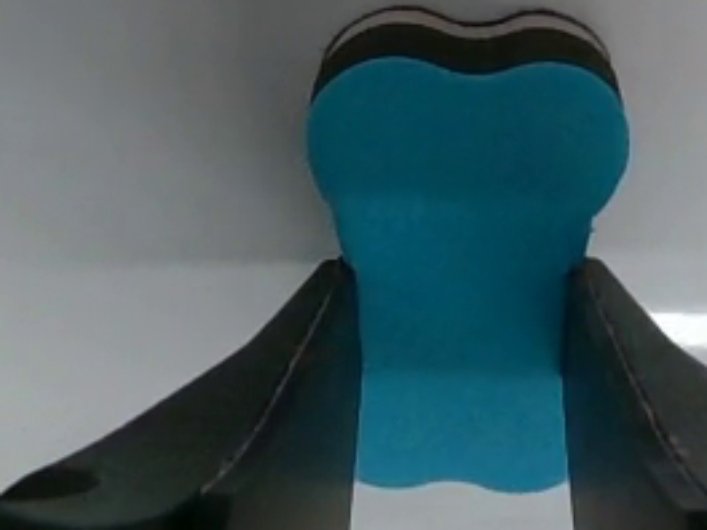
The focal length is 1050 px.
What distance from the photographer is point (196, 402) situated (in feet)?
0.318

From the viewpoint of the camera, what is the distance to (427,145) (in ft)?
0.429

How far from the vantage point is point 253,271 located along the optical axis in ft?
0.544

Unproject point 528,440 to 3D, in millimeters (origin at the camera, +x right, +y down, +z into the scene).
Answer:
(26, 26, 155)

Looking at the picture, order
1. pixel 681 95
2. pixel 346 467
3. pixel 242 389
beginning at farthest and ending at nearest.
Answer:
pixel 681 95
pixel 346 467
pixel 242 389

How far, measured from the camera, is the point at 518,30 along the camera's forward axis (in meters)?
0.133

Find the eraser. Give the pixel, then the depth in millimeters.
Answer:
[464, 234], 138 millimeters

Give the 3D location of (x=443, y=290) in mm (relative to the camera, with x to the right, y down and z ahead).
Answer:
(12, 3, 143)

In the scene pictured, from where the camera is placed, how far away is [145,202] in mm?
160

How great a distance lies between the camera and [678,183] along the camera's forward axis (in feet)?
0.499

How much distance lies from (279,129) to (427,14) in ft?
0.091

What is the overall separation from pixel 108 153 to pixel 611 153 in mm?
73

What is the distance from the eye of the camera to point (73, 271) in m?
0.168

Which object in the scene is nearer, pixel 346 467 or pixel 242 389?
pixel 242 389

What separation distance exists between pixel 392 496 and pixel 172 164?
0.244 ft

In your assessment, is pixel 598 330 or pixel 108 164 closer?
pixel 598 330

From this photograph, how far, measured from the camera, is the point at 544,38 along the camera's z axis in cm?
13.0

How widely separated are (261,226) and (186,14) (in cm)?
3.5
